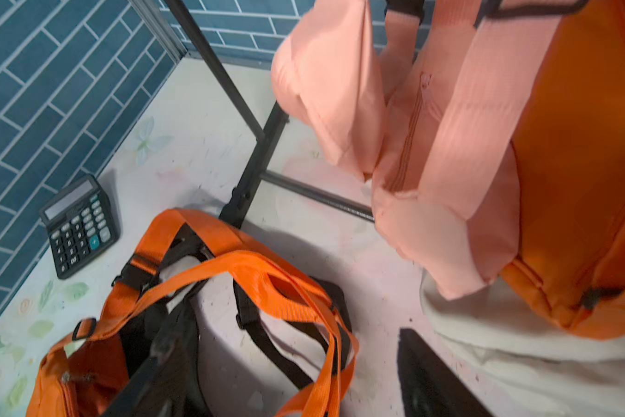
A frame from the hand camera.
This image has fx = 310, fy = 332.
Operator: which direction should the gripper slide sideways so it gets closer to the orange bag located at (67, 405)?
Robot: Left
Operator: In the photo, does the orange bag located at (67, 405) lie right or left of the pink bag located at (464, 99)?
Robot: Left
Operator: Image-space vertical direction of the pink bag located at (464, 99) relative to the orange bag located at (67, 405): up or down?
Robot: Up
